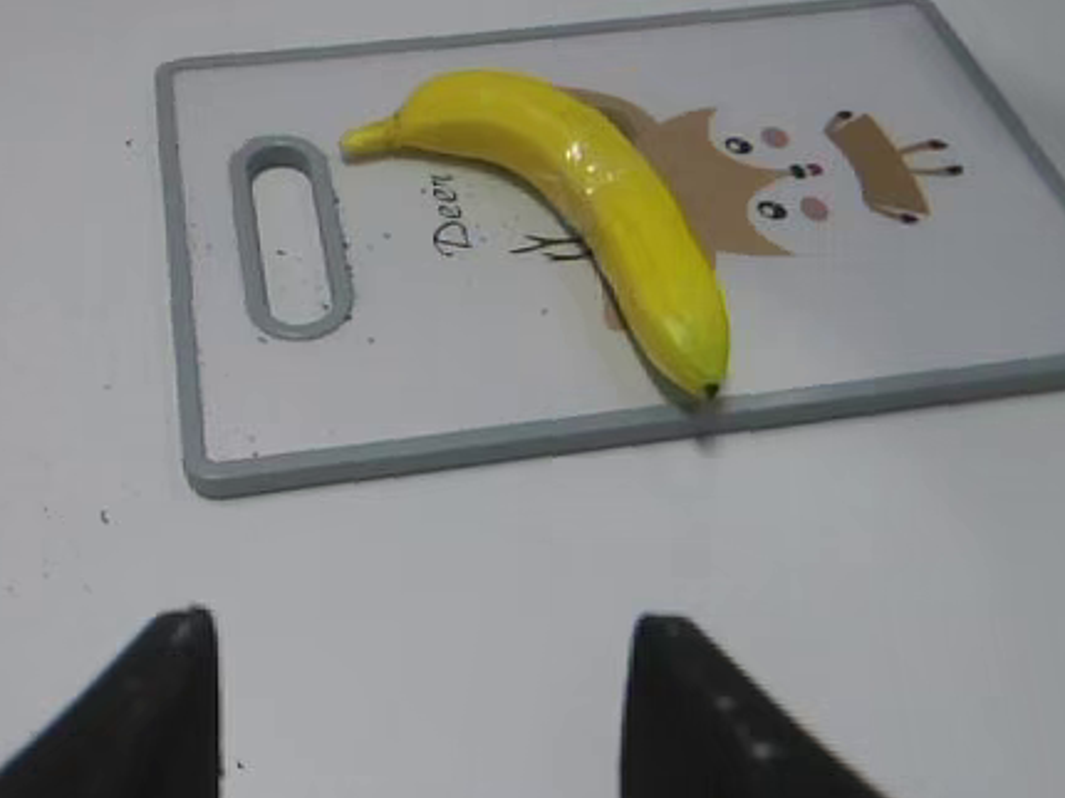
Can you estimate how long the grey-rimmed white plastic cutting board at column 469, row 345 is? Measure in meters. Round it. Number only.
0.36
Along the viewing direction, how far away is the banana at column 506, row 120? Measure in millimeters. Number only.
481
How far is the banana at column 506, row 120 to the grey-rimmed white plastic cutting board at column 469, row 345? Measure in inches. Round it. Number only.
4
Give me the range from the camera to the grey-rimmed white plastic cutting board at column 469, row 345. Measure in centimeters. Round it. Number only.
45
